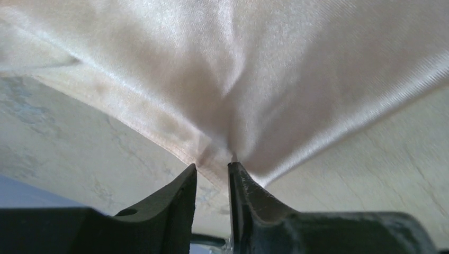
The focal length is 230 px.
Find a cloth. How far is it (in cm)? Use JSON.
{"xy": [251, 79], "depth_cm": 10.4}
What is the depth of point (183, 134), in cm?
14.7
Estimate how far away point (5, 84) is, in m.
0.150
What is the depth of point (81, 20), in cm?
9.9
